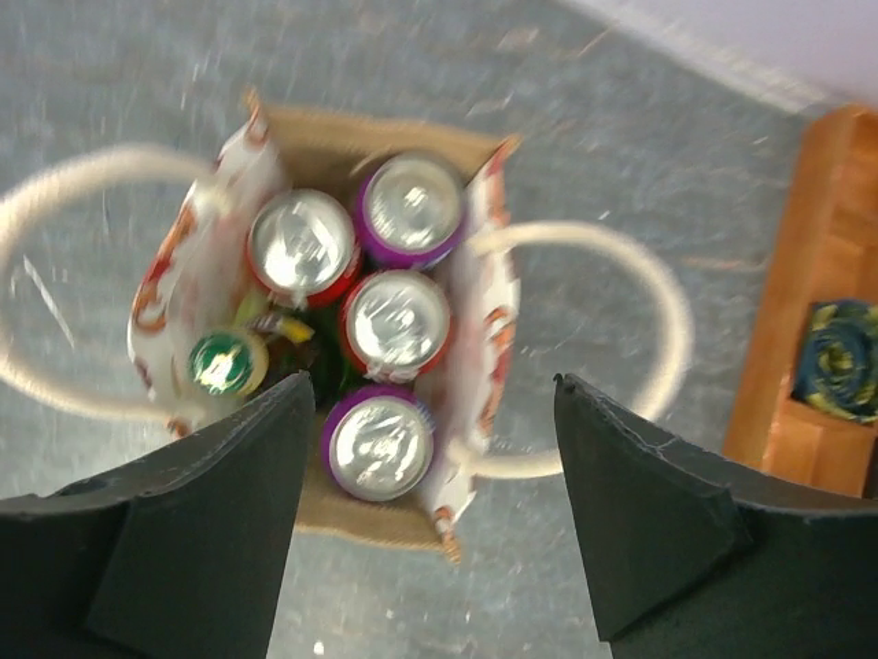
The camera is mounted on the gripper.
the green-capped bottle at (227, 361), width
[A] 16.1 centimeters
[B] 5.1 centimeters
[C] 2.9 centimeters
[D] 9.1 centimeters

C

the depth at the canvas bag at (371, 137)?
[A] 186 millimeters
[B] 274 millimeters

B

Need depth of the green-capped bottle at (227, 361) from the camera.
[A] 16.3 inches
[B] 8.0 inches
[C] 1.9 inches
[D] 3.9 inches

B

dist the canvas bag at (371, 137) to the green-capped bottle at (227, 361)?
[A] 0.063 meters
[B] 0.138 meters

B

